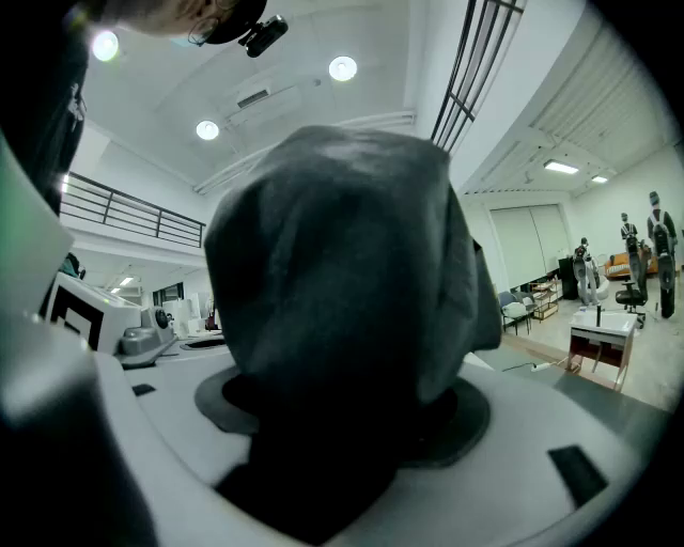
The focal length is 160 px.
Question: How far away from the viewer does the spot at pixel (325, 121) sit?
A) 3.01 m B) 6.24 m
Answer: A

Question: How far off is the spot at pixel (433, 134) from whoever took this picture?
A) 7.72 m B) 2.23 m C) 4.14 m D) 1.19 m
Answer: B

Question: how far is it the spot at pixel (203, 285) to the spot at pixel (219, 149)
A) 3.78 m B) 2.25 m C) 1.34 m
Answer: A

Question: what is distance of the spot at pixel (214, 198) to the camera
A) 8.86 m B) 3.91 m C) 5.88 m D) 2.59 m
Answer: B

